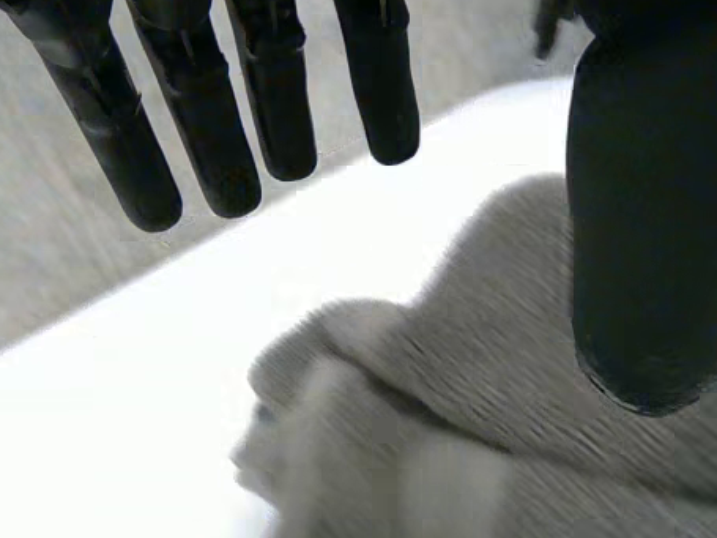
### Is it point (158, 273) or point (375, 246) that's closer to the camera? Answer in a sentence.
Pretty sure it's point (375, 246).

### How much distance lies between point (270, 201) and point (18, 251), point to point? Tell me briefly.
Around 11.4 in.

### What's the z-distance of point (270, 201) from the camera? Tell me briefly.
About 31.1 in from the camera.

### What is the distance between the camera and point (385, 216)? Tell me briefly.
Looks like 23.1 in.

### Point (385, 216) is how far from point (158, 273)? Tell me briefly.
About 10.7 in apart.

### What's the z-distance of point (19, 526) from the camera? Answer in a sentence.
It's 13.1 in away.

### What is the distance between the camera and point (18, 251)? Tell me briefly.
Roughly 25.0 in.

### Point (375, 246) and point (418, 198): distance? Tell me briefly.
Just about 4.0 in.

